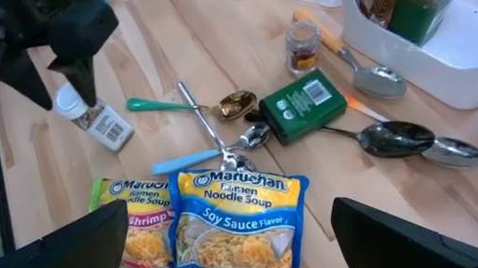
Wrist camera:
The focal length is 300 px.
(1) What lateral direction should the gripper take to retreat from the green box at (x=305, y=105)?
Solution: left
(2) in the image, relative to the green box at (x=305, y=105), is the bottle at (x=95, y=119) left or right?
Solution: left
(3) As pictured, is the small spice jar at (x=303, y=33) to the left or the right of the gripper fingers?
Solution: right
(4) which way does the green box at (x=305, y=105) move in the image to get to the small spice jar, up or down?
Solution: up
